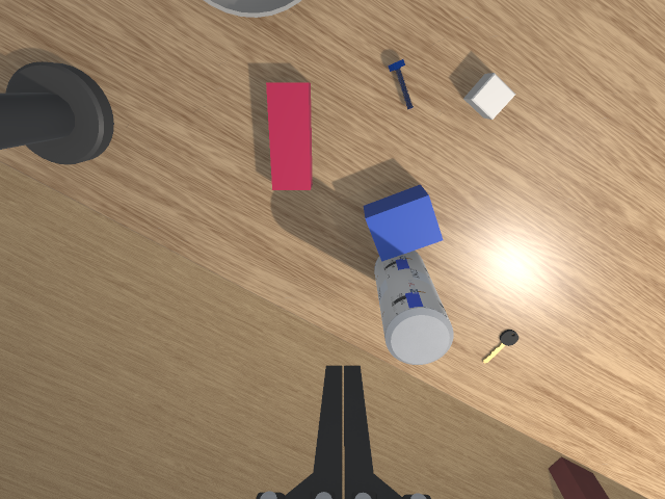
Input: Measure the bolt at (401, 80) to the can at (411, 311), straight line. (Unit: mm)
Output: 203
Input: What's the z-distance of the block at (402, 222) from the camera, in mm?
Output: 364
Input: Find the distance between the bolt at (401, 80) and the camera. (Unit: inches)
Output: 13.8
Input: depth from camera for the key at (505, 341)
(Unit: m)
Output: 0.456
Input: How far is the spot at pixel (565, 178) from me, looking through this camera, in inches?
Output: 15.2
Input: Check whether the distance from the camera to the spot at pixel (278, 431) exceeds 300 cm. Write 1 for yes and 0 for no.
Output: 0
